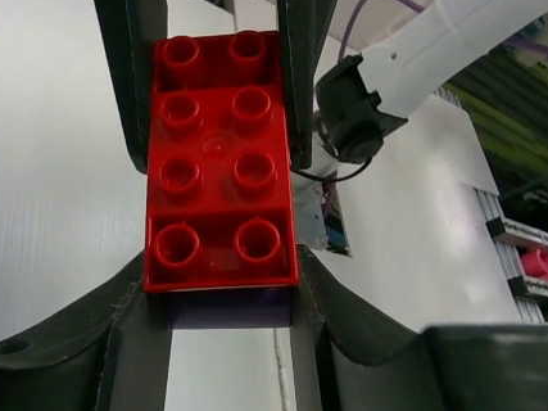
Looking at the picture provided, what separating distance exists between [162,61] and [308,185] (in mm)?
457

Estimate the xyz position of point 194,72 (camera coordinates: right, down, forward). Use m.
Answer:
(-0.019, -0.032, 0.121)

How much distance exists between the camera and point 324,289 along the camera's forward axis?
0.10 meters

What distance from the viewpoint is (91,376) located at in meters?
0.07

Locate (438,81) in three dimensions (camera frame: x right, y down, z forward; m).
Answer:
(0.145, -0.109, 0.445)

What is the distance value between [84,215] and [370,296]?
0.34m

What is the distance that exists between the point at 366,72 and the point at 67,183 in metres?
0.28

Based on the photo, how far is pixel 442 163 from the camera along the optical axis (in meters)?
0.89

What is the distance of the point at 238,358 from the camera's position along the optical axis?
0.45m

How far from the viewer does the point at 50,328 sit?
83 mm

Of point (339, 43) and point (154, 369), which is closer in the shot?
point (154, 369)

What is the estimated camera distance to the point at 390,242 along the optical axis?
2.214 ft

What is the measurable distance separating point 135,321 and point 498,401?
0.246 ft

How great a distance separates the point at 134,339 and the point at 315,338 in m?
0.03

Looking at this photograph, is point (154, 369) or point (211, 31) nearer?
point (154, 369)

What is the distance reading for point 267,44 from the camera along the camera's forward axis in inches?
4.69

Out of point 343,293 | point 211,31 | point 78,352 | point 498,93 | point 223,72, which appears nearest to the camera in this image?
point 78,352

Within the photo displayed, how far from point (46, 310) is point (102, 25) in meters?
0.30

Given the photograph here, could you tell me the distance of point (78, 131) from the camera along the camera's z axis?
0.44m

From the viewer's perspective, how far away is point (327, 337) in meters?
0.08

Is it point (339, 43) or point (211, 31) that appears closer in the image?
point (211, 31)

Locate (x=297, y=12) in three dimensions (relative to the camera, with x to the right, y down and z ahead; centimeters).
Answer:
(0.5, -4.3, 11.1)

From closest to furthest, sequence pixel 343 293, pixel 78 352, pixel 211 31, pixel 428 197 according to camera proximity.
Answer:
1. pixel 78 352
2. pixel 343 293
3. pixel 211 31
4. pixel 428 197
